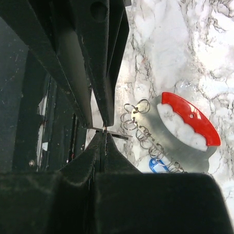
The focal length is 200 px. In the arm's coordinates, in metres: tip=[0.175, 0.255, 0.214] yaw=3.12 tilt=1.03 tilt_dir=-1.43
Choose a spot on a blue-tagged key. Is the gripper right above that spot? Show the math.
Blue-tagged key: at (155, 165)
Where the gripper would land: (139, 138)
Gap right in the picture: about 0.024 m
Gap up in the picture: about -0.043 m
Picture right, in the arm's axes = (cos(yaw), sin(yaw)) = (cos(3.12), sin(3.12)) = (-1.000, 0.022)
Picture up, in the arm's axes = (-sin(yaw), cos(yaw)) = (-0.022, -1.000)
Move = gap right * picture right + gap up * picture up = 0.024 * (-1.000, 0.022) + (-0.043) * (-0.022, -1.000) = (-0.023, 0.044) m
Goal = tip + move = (0.175, 0.255) + (-0.023, 0.044) = (0.152, 0.299) m
Length of the move = sqrt((-0.023)^2 + 0.044^2) = 0.050 m
Lined up (within 0.02 m)? 0.050 >= 0.02, so no
